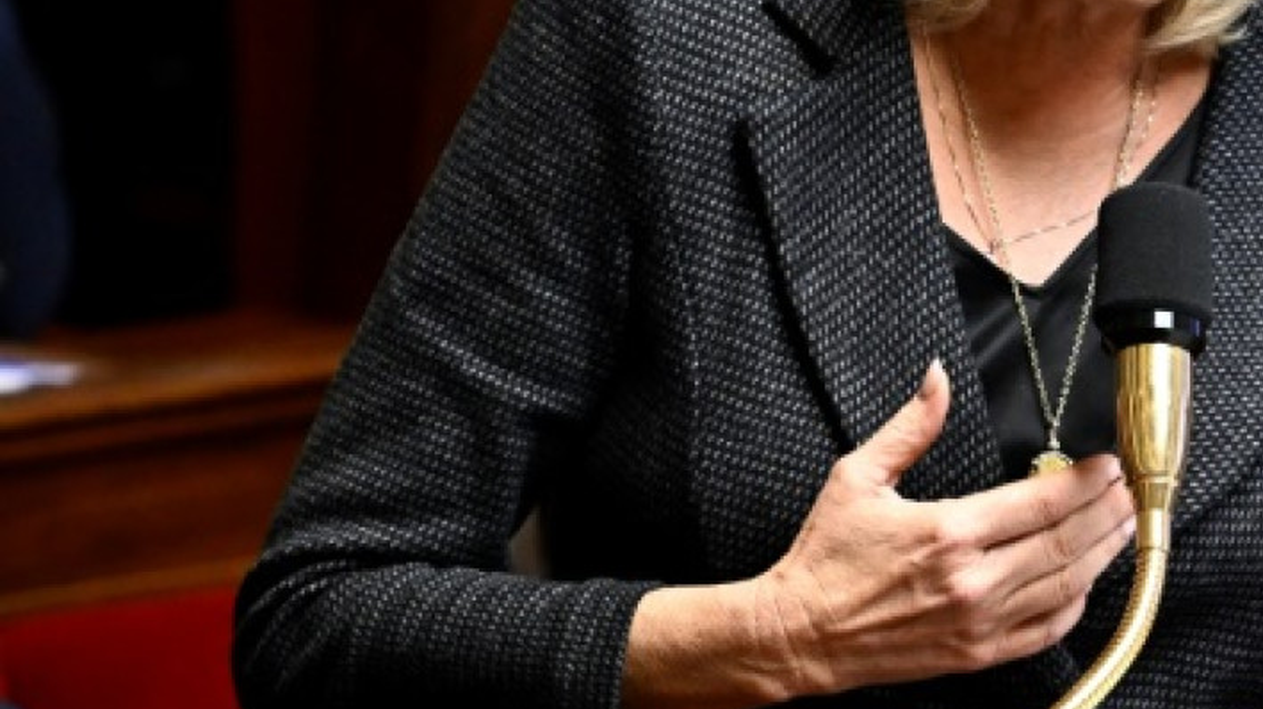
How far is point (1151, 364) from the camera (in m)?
10.73
